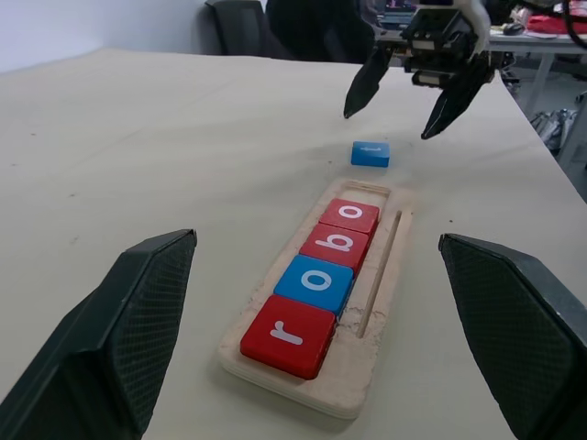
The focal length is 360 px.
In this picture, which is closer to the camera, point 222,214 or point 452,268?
point 452,268

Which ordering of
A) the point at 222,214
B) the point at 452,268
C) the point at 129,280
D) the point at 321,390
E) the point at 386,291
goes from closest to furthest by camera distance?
1. the point at 129,280
2. the point at 452,268
3. the point at 321,390
4. the point at 386,291
5. the point at 222,214

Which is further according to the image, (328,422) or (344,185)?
(344,185)

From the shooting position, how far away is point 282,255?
0.21 metres

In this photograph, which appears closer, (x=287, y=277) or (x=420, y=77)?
(x=287, y=277)

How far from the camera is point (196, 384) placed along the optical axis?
0.15 metres

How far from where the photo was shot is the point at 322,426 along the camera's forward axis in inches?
5.48

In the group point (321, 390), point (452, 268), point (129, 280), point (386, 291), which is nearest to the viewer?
point (129, 280)

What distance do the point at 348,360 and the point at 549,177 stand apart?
27.7 centimetres

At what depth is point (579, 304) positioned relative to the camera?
6.4 centimetres

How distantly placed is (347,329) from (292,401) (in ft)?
0.13

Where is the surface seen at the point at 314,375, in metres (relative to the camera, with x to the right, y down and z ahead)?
(0.008, 0.060, 0.141)

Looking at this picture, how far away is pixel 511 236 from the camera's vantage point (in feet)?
0.78

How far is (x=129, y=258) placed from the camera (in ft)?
0.23

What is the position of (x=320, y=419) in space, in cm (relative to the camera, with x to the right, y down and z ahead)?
(1.1, 7.8, 14.2)

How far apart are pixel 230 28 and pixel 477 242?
3.686ft

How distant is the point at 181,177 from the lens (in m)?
0.31

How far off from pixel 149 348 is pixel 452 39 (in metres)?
0.29

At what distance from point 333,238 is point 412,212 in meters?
0.08

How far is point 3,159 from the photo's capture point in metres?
0.34

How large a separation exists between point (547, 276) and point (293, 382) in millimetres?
102

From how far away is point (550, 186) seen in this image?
298 mm

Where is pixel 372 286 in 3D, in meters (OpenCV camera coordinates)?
(0.041, 0.033, 0.188)
